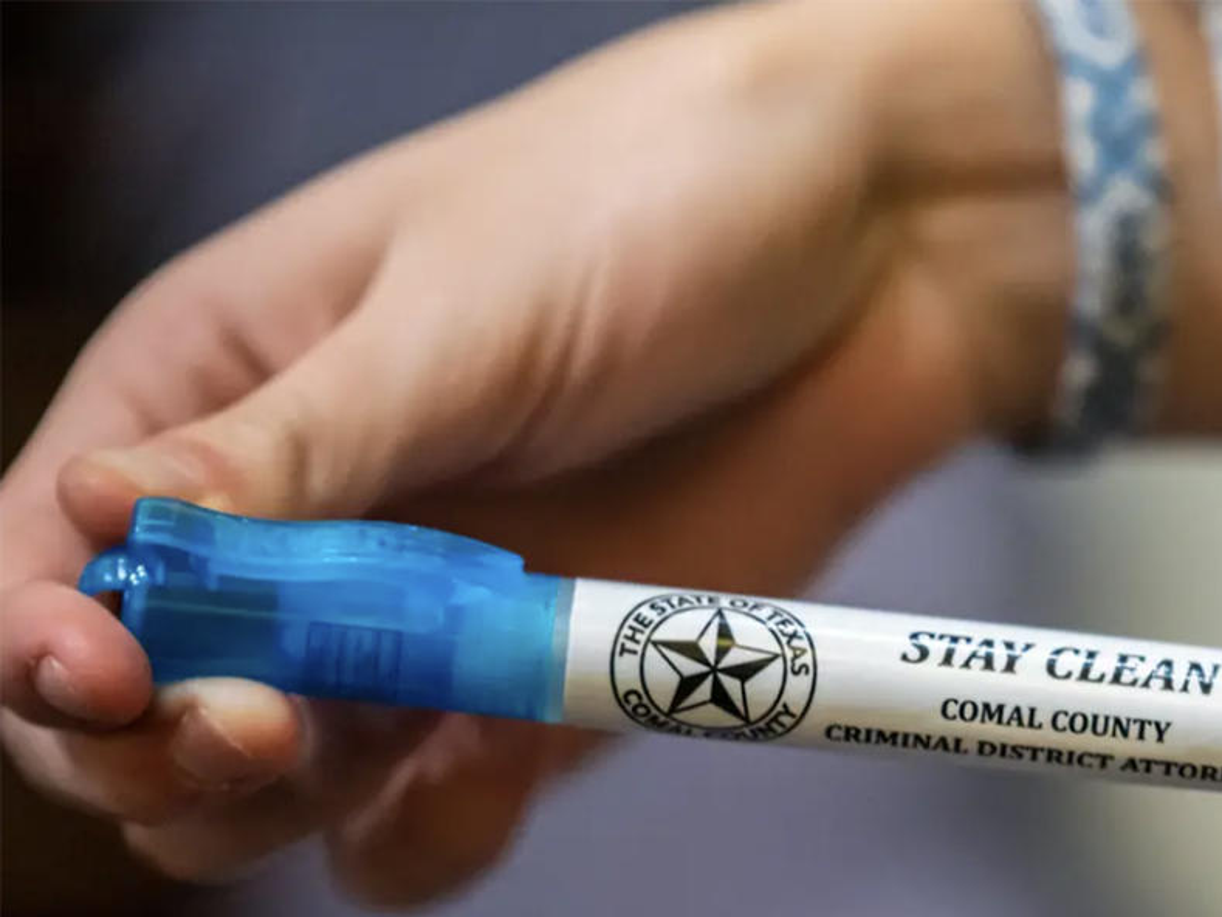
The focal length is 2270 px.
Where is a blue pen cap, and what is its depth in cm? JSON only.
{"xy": [338, 611], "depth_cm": 22.6}
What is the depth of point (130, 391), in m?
0.28
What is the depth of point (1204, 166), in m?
0.31
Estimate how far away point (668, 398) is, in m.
0.29
